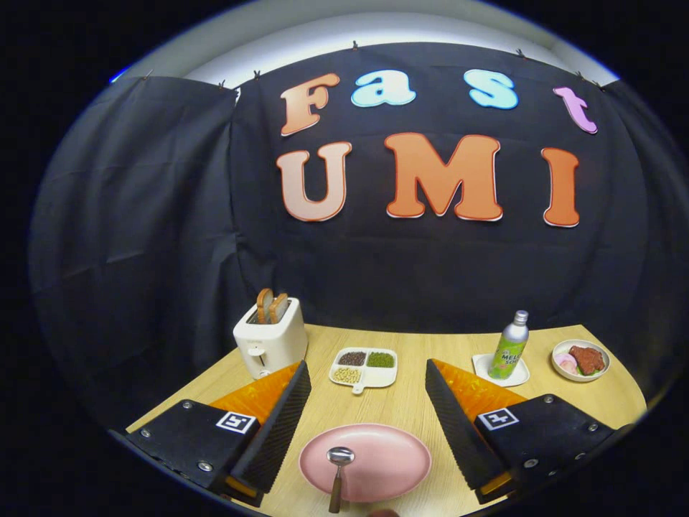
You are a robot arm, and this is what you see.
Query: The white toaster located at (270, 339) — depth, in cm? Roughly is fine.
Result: approx. 42 cm
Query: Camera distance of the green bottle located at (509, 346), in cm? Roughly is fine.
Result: approx. 36 cm
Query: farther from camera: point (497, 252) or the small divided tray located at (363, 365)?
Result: point (497, 252)
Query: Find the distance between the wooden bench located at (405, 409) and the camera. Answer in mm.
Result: approx. 361 mm
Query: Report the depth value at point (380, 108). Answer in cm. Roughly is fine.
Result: approx. 60 cm
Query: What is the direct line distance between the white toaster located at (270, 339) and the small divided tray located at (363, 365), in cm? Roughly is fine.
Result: approx. 24 cm
